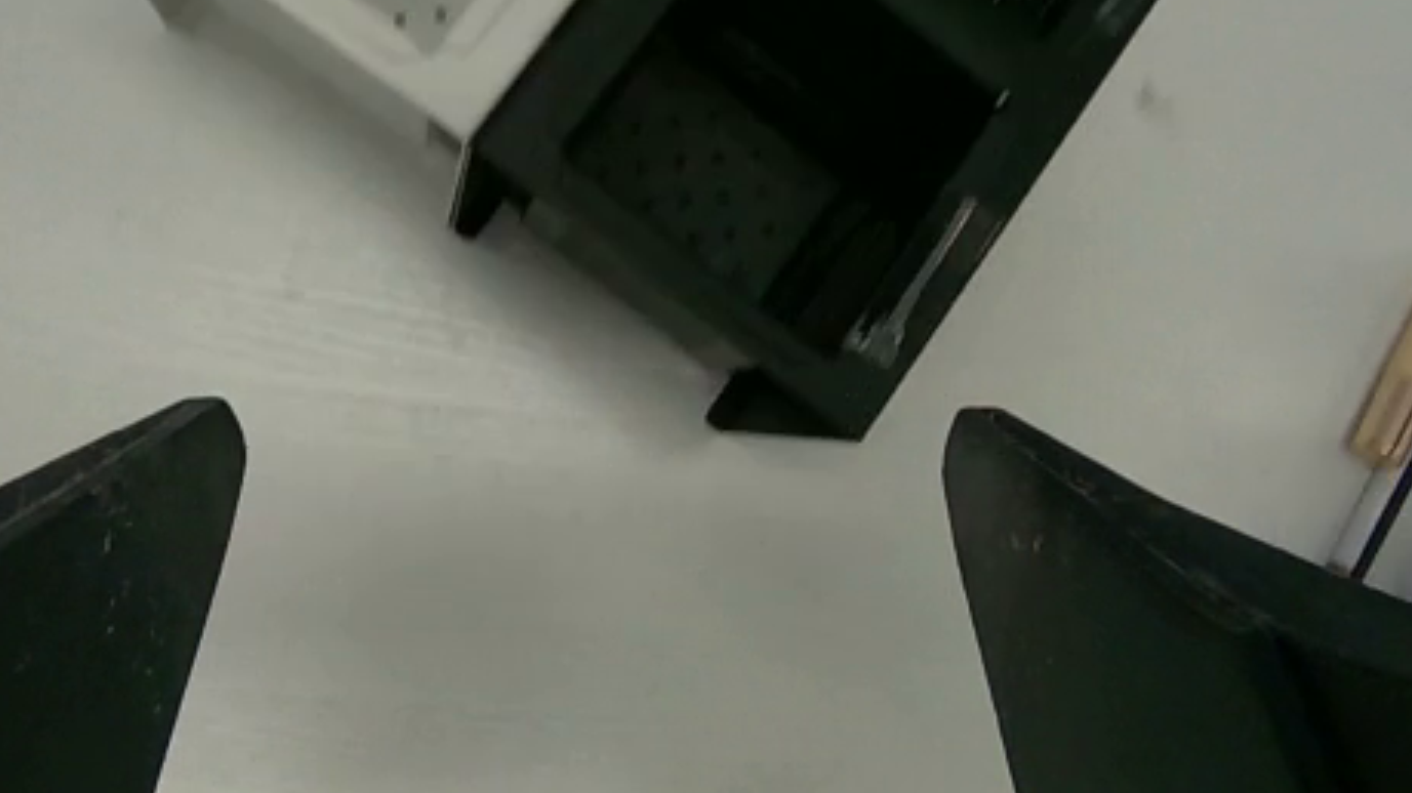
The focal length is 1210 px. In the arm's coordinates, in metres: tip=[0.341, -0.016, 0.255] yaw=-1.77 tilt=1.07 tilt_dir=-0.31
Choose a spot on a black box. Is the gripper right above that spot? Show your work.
Black box: pixel (896, 56)
Spot straight below the gripper: (470, 472)
Error right in the picture ≈ 0.091 m
Error up in the picture ≈ 0.098 m
Picture right, in the arm's axes = (cos(yaw), sin(yaw)) = (cos(-1.77), sin(-1.77)) = (-0.198, -0.980)
Picture up, in the arm's axes = (-sin(yaw), cos(yaw)) = (0.980, -0.198)
Move = error right * picture right + error up * picture up = 0.091 * (-0.198, -0.980) + 0.098 * (0.980, -0.198) = (0.078, -0.109) m
Target = tip + move = (0.341, -0.016) + (0.078, -0.109) = (0.419, -0.125) m
Length of the move = sqrt(0.078^2 + (-0.109)^2) = 0.134 m
Lined up (within 0.02 m)? 0.134 >= 0.02, so no
